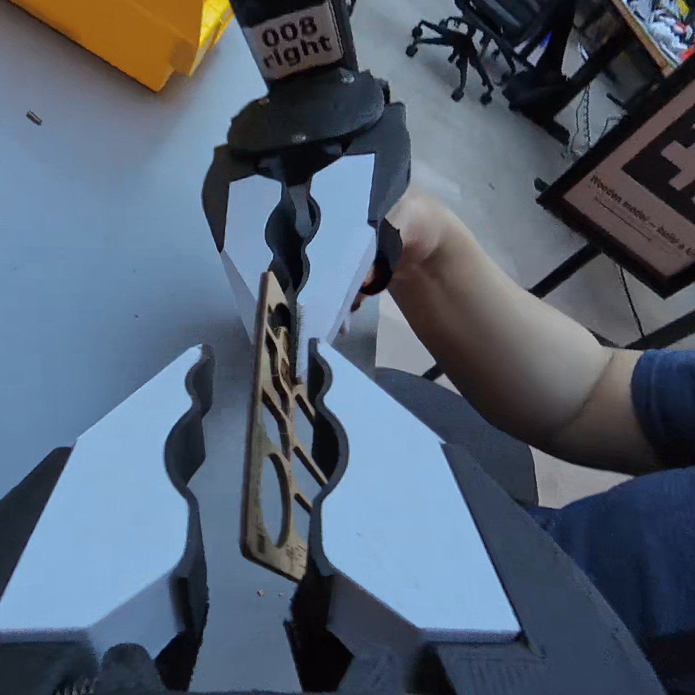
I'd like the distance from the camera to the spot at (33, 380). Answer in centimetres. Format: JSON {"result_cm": 20.8}
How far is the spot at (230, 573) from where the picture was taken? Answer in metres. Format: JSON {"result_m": 0.219}
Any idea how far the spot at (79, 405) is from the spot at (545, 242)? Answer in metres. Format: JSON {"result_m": 2.959}
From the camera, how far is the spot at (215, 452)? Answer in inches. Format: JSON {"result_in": 9.7}
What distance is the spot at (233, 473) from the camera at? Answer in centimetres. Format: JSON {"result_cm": 24.8}
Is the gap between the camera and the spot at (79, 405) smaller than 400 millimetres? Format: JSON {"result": true}
